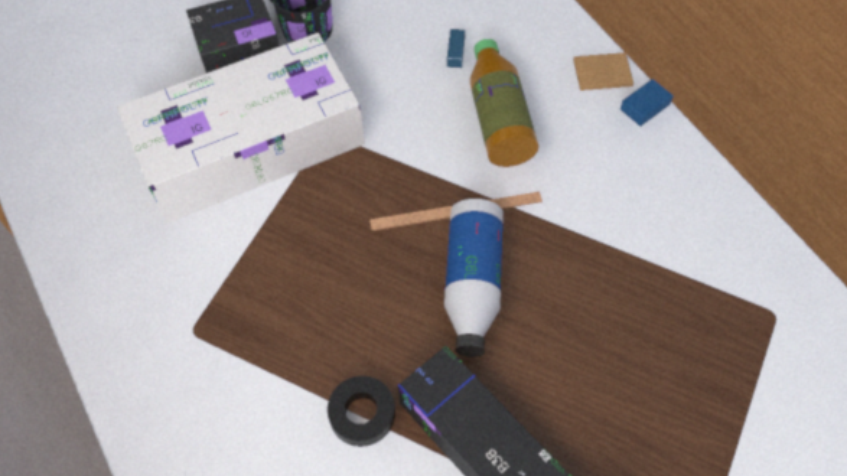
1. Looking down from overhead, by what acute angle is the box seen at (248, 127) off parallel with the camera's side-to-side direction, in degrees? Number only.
26
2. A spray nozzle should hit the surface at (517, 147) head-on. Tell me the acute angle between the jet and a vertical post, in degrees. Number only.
90
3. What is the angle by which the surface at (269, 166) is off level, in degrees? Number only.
90
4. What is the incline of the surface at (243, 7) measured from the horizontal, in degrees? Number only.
0
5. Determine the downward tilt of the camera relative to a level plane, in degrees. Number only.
60
